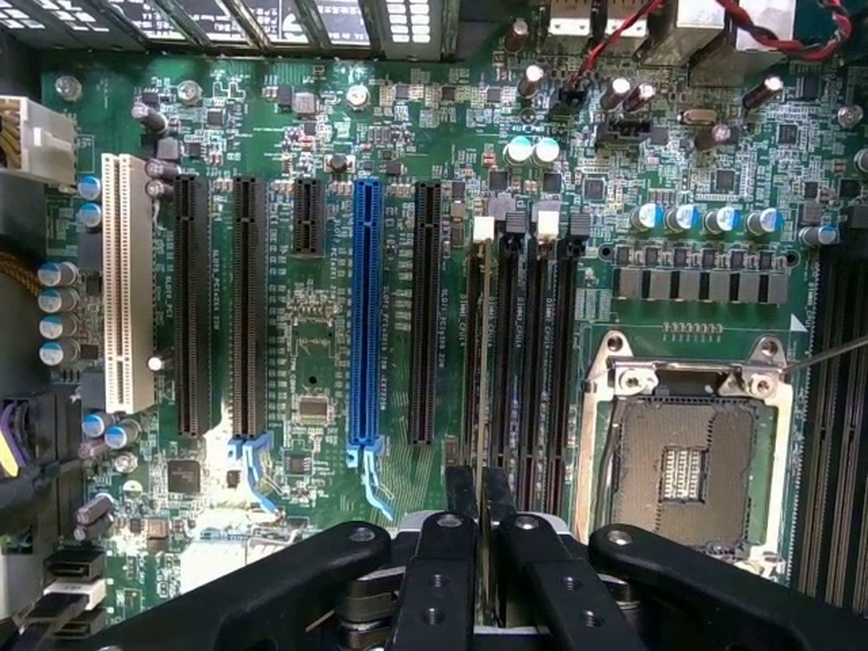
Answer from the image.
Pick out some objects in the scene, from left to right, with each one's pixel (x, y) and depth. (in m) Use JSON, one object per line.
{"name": "white power connector", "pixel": [37, 143], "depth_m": 0.162}
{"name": "green motherboard", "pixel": [414, 271], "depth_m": 0.181}

